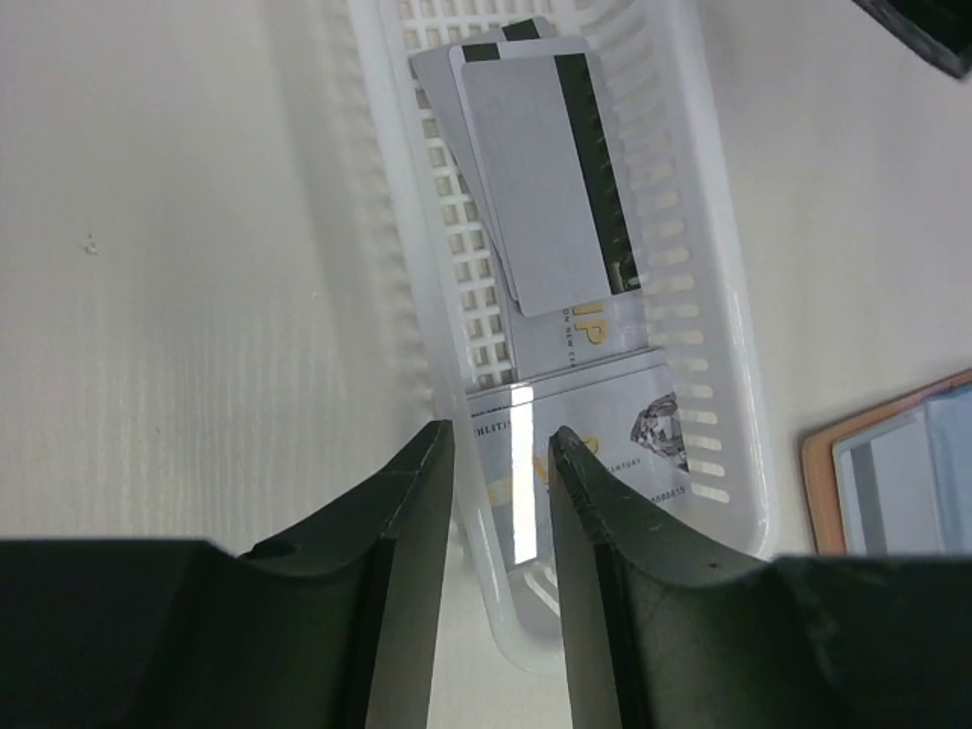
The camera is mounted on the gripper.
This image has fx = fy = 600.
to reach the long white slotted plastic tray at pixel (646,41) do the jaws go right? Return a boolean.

True

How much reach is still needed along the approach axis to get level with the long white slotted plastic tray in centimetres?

14.1

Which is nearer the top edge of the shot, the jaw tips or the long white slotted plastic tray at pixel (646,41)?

The long white slotted plastic tray at pixel (646,41)

